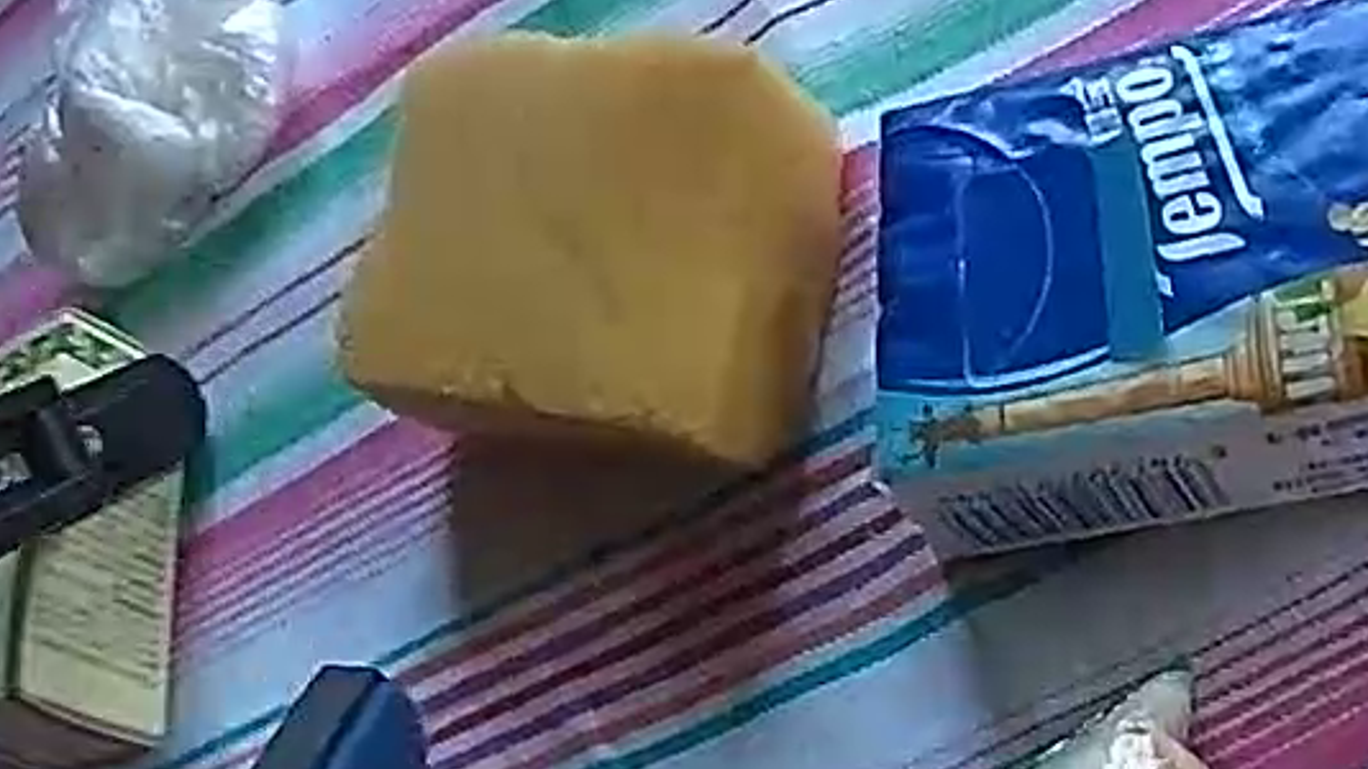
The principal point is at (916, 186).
- What are the camera-frame x, y, z coordinates of the yellow sponge, in cm? The axes are x forward, y right, z down.
= 19.8, -3.9, -0.1
